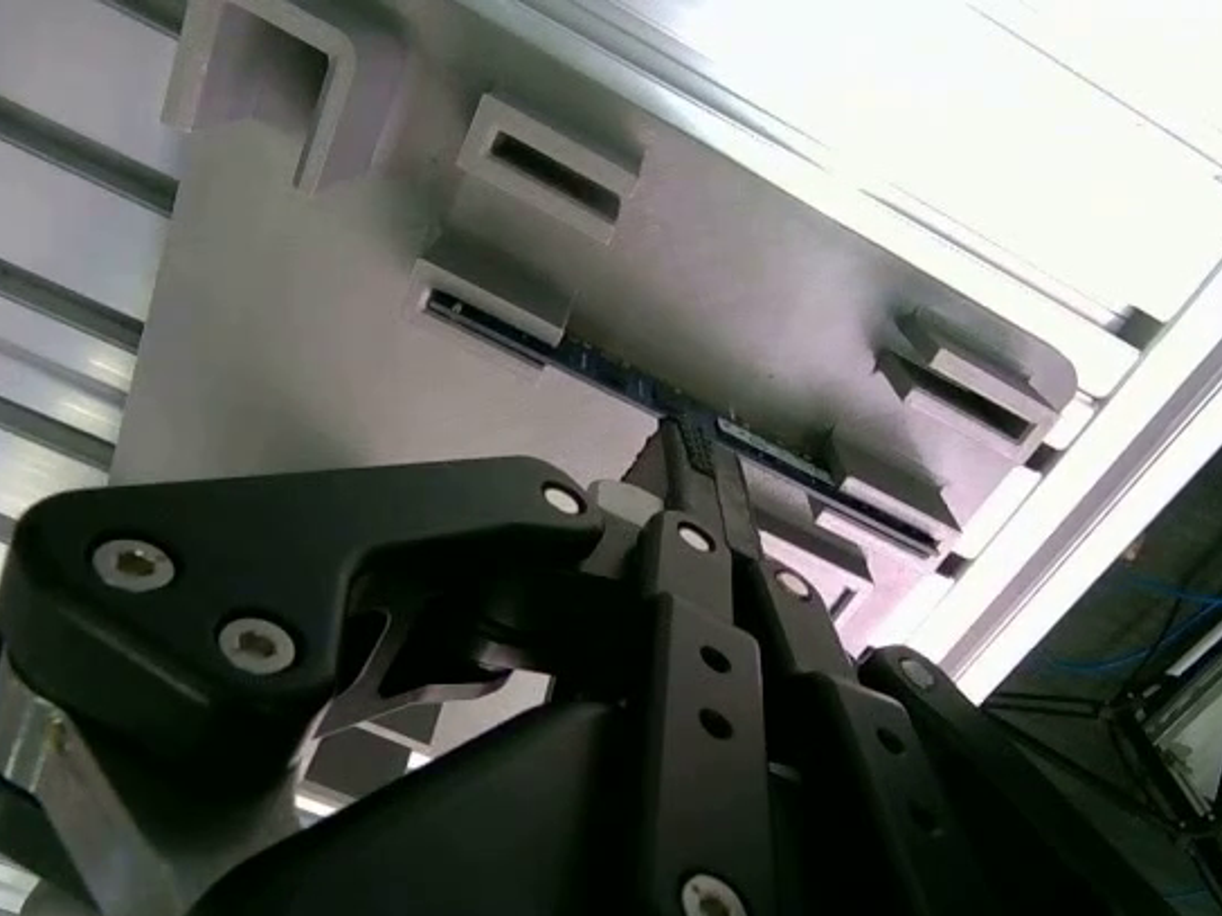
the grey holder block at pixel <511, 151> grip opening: 0.6 inches
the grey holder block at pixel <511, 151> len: 1.4 inches
